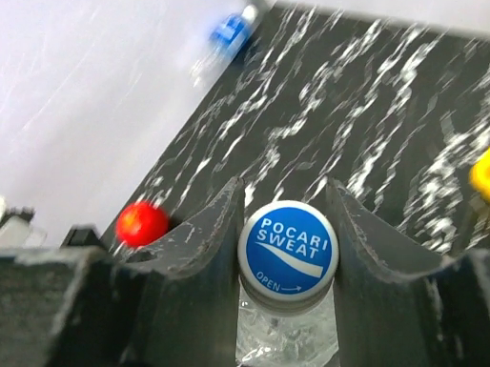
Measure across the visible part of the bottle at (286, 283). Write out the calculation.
Actual span ≈ 2.7 cm
Opposite edges: (241, 283), (330, 284)
Apparent span = √((330 - 241)² + (284 - 283)²) = 89 px
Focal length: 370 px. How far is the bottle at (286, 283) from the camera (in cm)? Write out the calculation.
Distance = focal length · actual span / apparent span = 370 · 2.7 / 89 = 11.2 cm
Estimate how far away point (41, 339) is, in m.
0.03
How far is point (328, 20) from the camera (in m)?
0.76
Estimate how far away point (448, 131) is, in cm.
54.1
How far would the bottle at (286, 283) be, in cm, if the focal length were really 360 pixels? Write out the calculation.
Distance = focal length · actual span / apparent span = 360 · 2.7 / 89 = 10.9 cm
